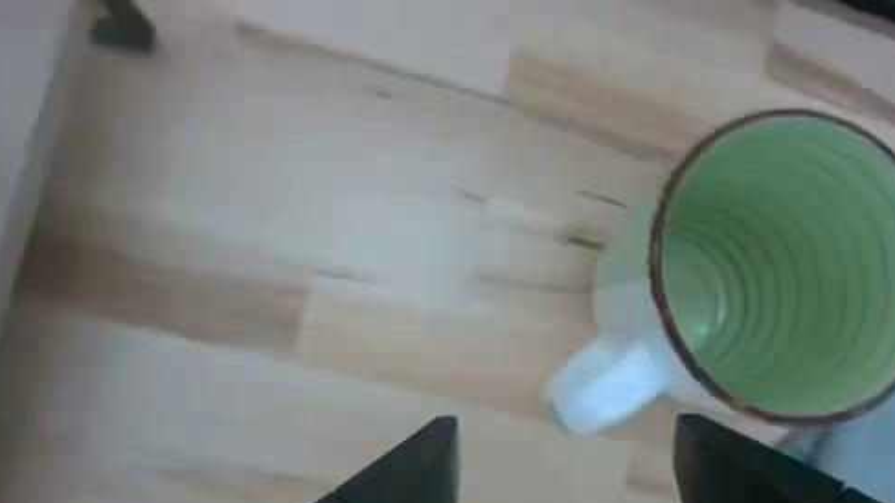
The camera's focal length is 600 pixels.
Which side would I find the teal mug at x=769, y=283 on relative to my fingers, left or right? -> Should be right.
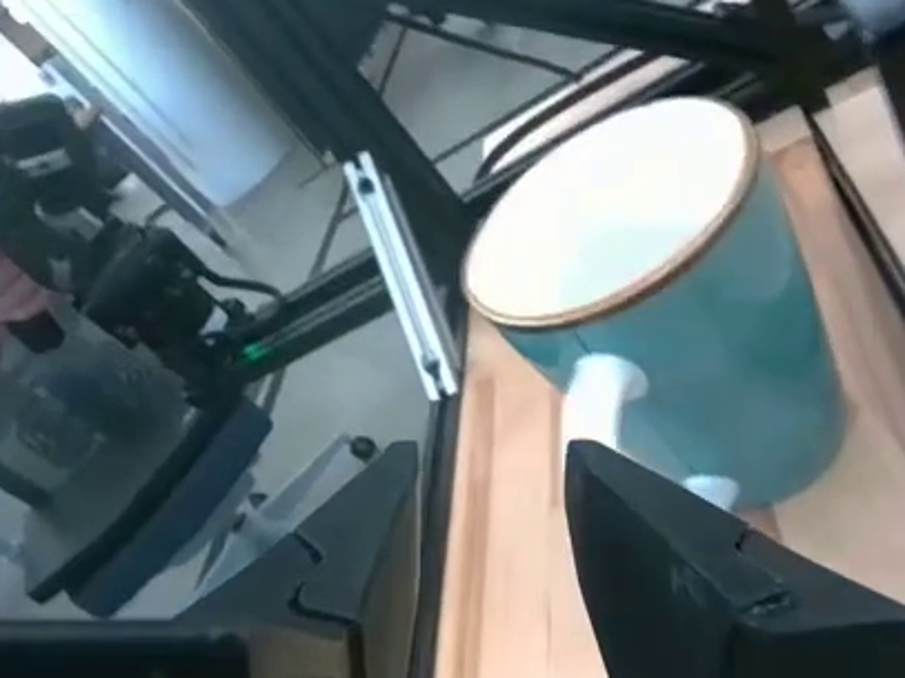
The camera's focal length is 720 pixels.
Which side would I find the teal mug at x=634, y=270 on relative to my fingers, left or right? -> Should be right.
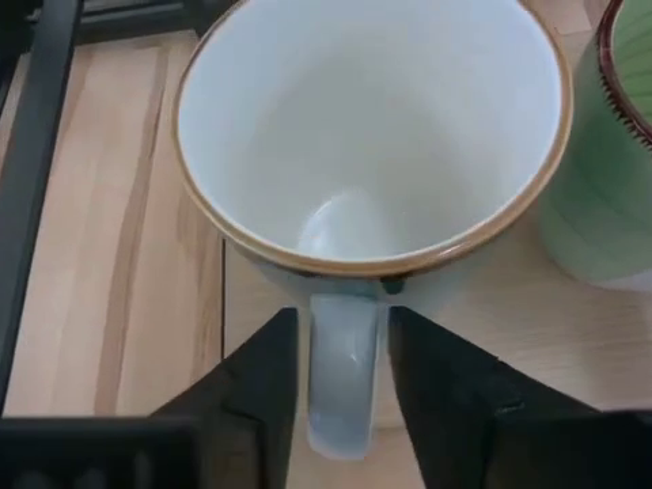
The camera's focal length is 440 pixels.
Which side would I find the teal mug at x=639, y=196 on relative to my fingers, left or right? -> Should be right.
